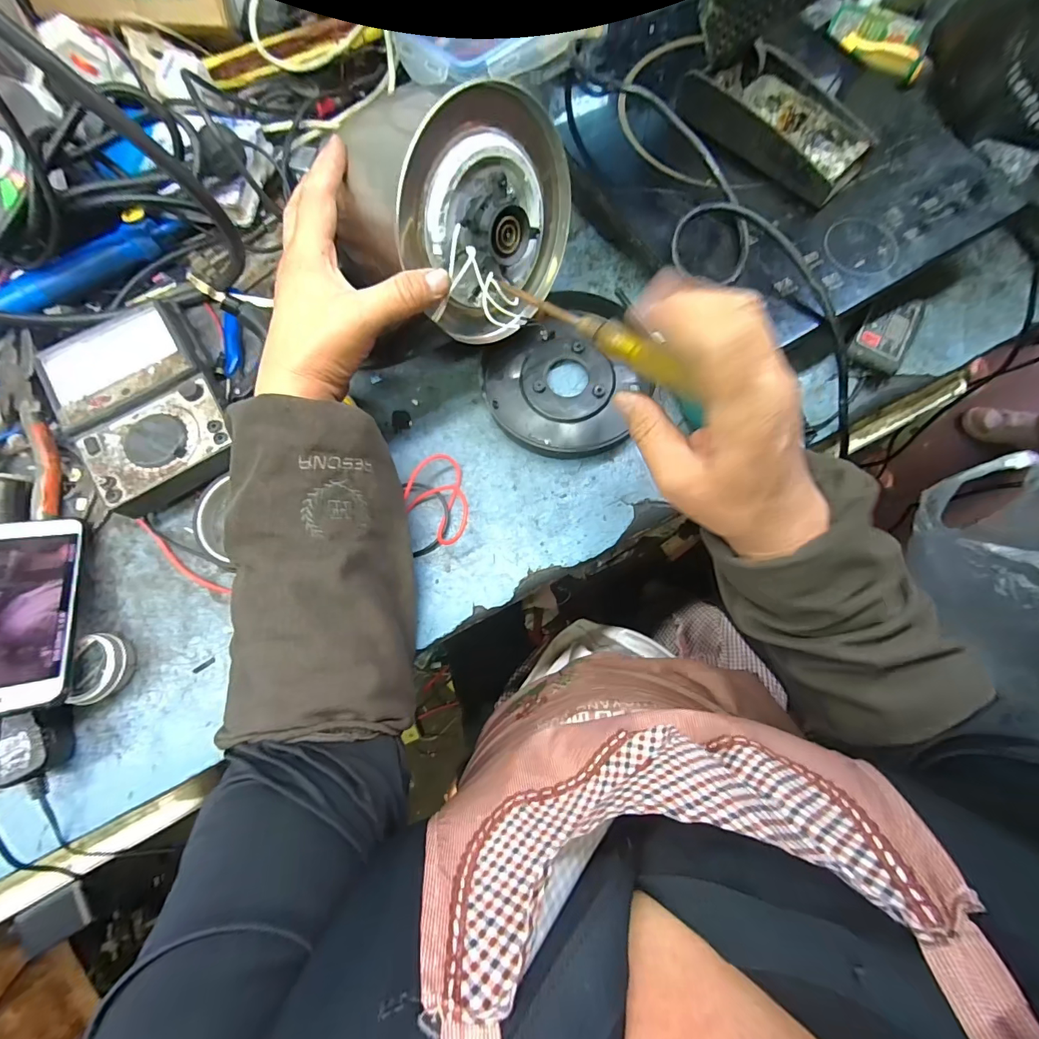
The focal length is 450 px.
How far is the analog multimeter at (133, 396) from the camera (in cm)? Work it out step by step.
Endpoints: (97, 324), (184, 497)
Physical size ≈ 16.5 cm
Size in pixels = √((184 - 97)² + (497 - 324)²) = 194 px
Distance = focal length × physical size / size in pixels = 450 × 16.5 / 194 = 38.3 cm
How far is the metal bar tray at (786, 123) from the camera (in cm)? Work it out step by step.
Endpoints: (689, 71), (851, 179)
Physical size ≈ 16.6 cm
Size in pixels = √((851 - 689)² + (179 - 71)²) = 195 px
Distance = focal length × physical size / size in pixels = 450 × 16.6 / 195 = 38.3 cm
